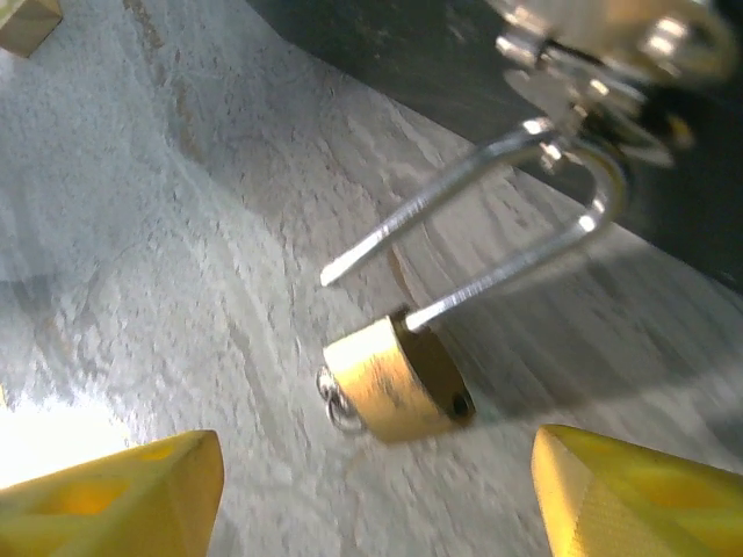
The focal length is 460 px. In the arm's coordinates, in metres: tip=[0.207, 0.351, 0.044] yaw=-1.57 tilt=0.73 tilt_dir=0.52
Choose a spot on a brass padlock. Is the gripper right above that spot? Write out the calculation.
Brass padlock: at (396, 380)
Spot straight below the gripper: (400, 440)
Gap right in the picture ≈ 0.003 m
Gap up in the picture ≈ 0.014 m
Picture right, in the arm's axes = (cos(yaw), sin(yaw)) = (cos(-1.57), sin(-1.57)) = (0.001, -1.000)
Picture up, in the arm's axes = (-sin(yaw), cos(yaw)) = (1.000, 0.001)
Move = gap right · picture right + gap up · picture up = 0.003 · (0.001, -1.000) + 0.014 · (1.000, 0.001) = (0.014, -0.003) m
Goal = tip + move = (0.207, 0.351) + (0.014, -0.003) = (0.221, 0.348) m
Distance to move = √(0.014² + (-0.003)²) = 0.014 m
Lined up (within 0.02 m)? 0.014 < 0.02, so yes
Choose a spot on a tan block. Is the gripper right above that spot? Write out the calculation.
Tan block: at (29, 22)
Spot straight below the gripper: (400, 440)
Gap right in the picture ≈ -0.164 m
Gap up in the picture ≈ 0.165 m
Picture right, in the arm's axes = (cos(yaw), sin(yaw)) = (cos(-1.57), sin(-1.57)) = (0.001, -1.000)
Picture up, in the arm's axes = (-sin(yaw), cos(yaw)) = (1.000, 0.001)
Move = gap right · picture right + gap up · picture up = -0.164 · (0.001, -1.000) + 0.165 · (1.000, 0.001) = (0.165, 0.164) m
Goal = tip + move = (0.207, 0.351) + (0.165, 0.164) = (0.372, 0.515) m
Distance to move = √(0.165² + 0.164²) = 0.233 m
Lined up (within 0.02 m)? 0.233 ≥ 0.02, so no
